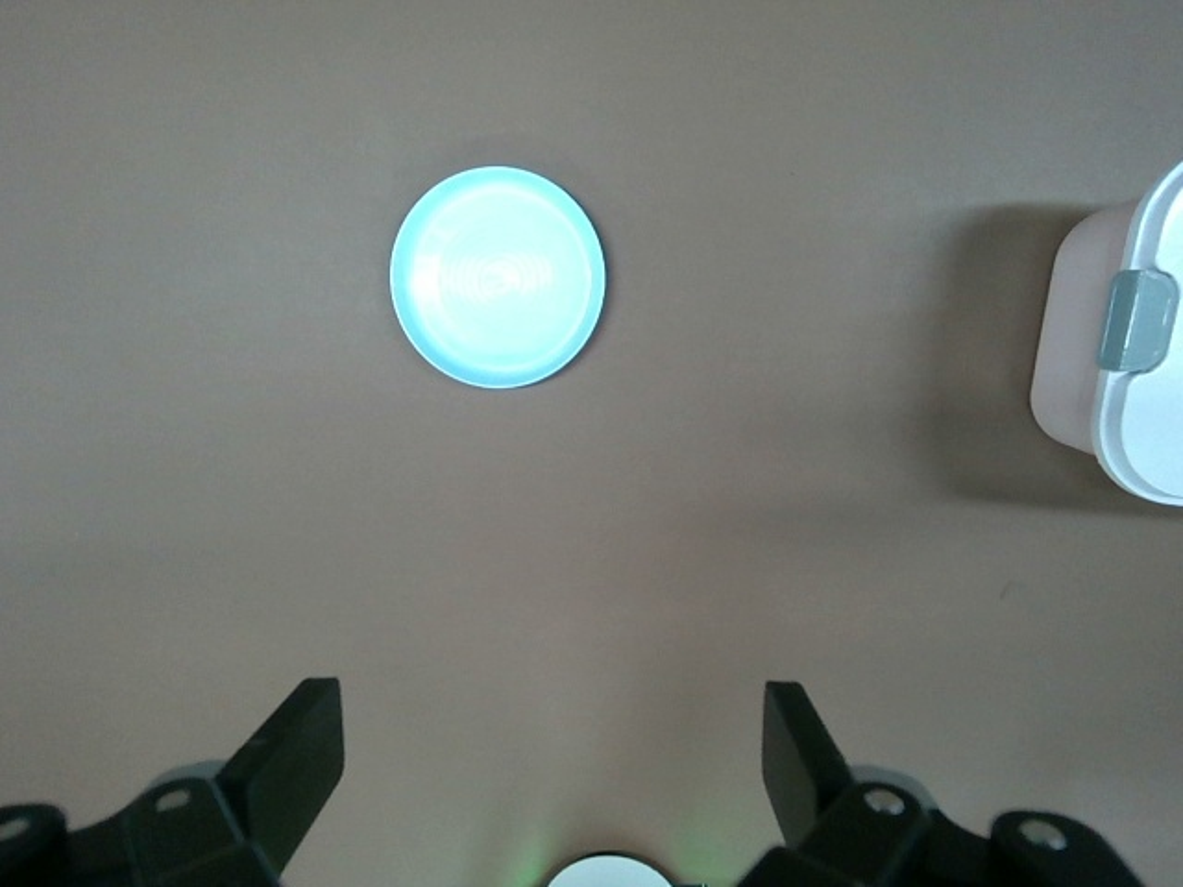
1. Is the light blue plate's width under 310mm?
yes
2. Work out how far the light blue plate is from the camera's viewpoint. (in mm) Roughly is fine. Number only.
618
